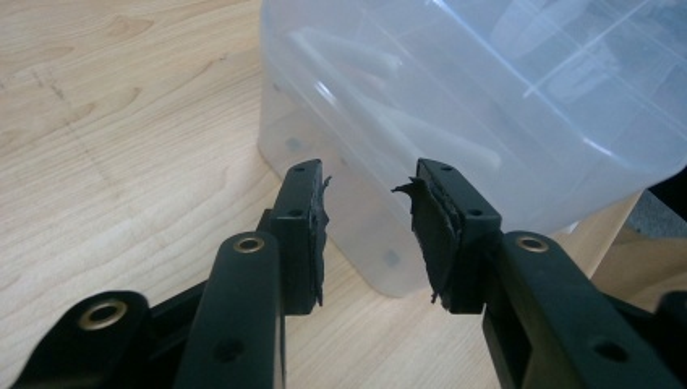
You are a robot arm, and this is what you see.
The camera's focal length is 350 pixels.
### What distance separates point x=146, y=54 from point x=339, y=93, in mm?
214

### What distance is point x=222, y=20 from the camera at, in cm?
33.0

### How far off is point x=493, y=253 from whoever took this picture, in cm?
7.9

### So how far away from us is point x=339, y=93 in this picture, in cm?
16.8

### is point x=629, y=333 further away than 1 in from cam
Yes

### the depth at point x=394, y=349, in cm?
23.6

